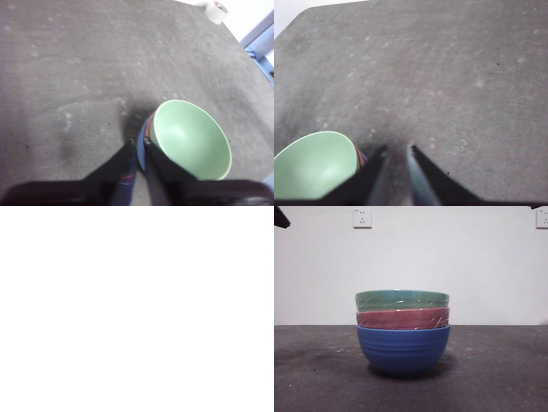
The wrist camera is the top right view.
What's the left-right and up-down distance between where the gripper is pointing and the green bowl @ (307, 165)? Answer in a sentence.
Aiming the tool tip at the green bowl @ (307, 165) without moving forward requires 0.145 meters left and 0.168 meters down.

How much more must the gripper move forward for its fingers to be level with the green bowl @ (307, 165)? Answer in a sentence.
Along where the gripper points, the separation between its tips and the green bowl @ (307, 165) is 0.235 meters.

